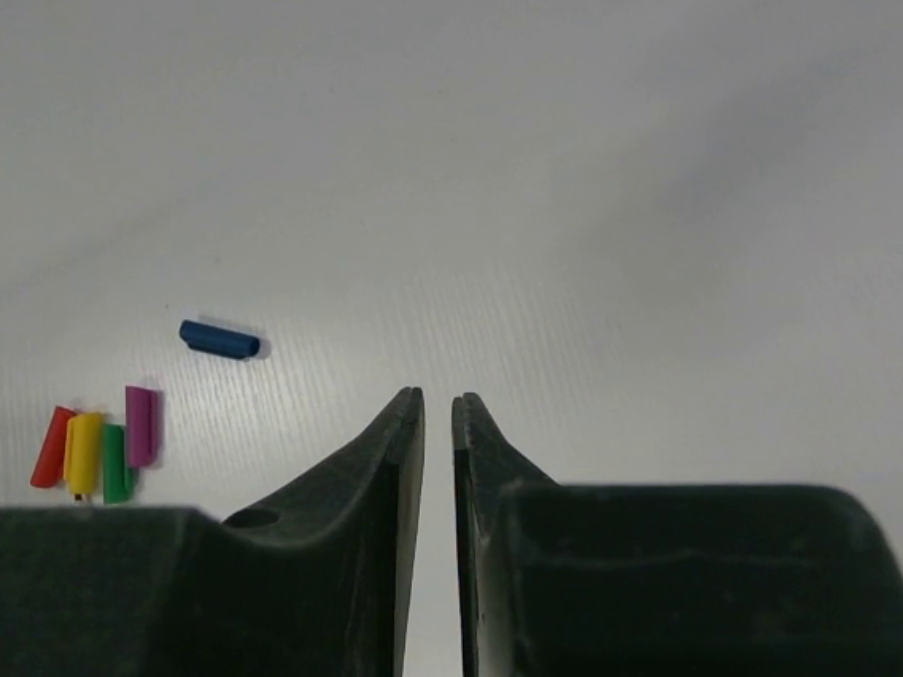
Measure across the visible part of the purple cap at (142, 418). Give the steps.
Actual span ≈ 3.9 cm
Edges: (142, 388), (142, 466)
Span in pixels = 466 - 388 = 78 px
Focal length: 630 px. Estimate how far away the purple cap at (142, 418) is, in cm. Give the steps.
Distance from the camera = focal length · actual span / span in pixels = 630 · 3.9 / 78 = 31.5 cm
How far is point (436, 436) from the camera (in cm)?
29.1
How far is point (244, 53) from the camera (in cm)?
35.9
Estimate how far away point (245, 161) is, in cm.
34.3
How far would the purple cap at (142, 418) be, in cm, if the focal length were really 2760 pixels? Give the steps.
Distance from the camera = focal length · actual span / span in pixels = 2760 · 3.9 / 78 = 138.0 cm
